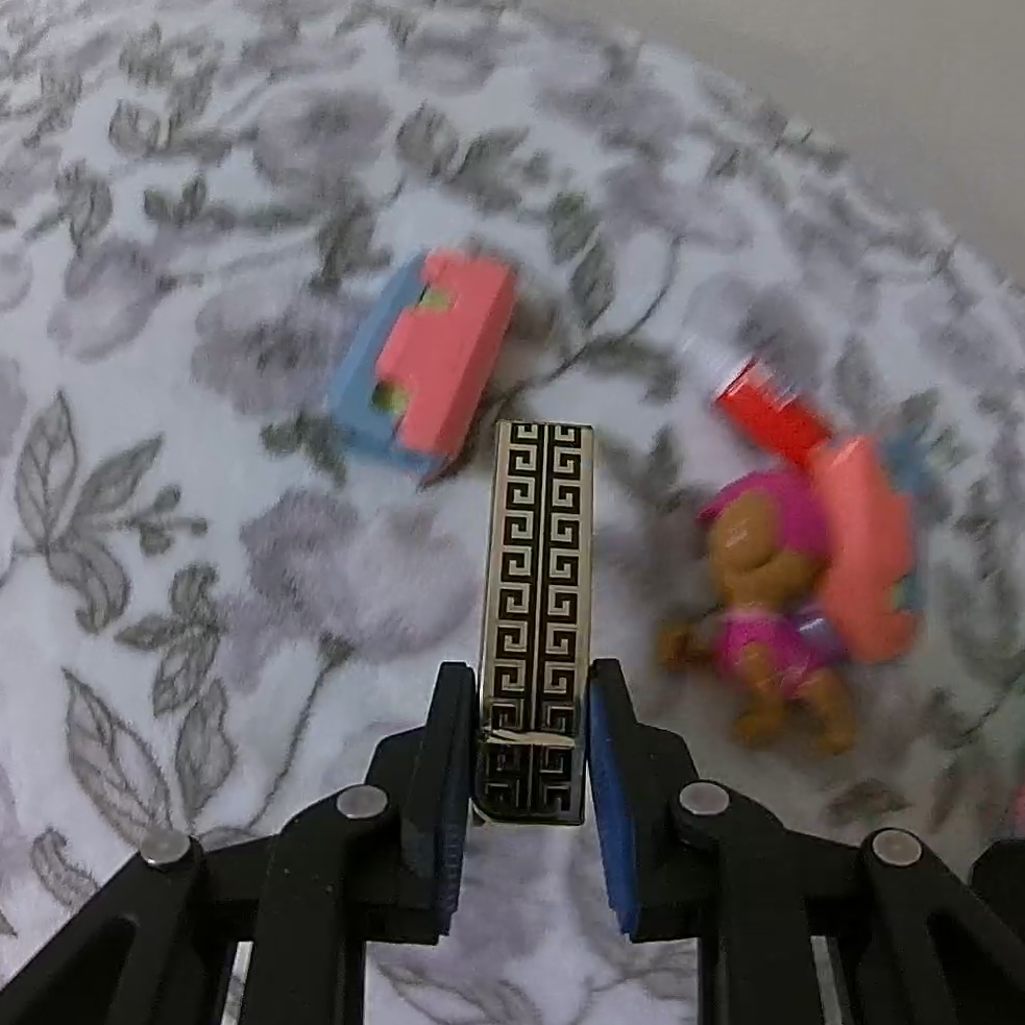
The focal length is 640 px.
The gold patterned box at x=533, y=659 measures 0.020 m across.
In this photo, of the red glue tube at x=753, y=400 and the gold patterned box at x=533, y=659, the more distant one is the red glue tube.
Along its longest axis, the gold patterned box at x=533, y=659 measures 0.080 m.
